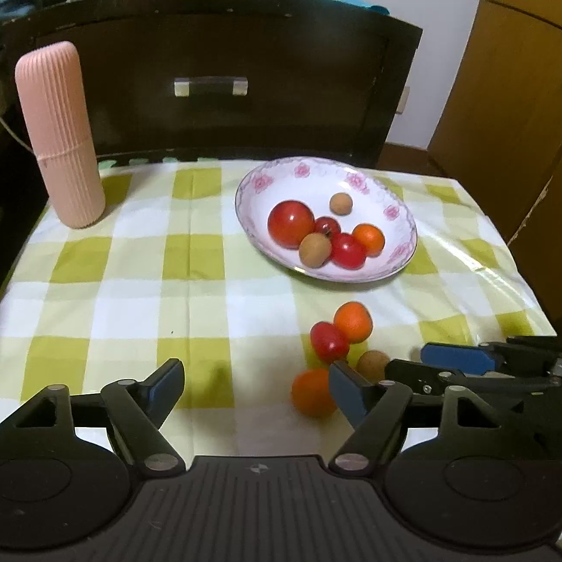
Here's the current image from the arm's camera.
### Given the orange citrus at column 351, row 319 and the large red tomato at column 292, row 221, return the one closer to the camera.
orange citrus

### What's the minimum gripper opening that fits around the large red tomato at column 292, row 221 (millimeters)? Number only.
42

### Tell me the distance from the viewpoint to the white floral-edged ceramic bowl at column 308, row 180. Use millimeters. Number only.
358

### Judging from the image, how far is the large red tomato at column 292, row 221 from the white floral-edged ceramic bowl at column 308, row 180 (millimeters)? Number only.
109

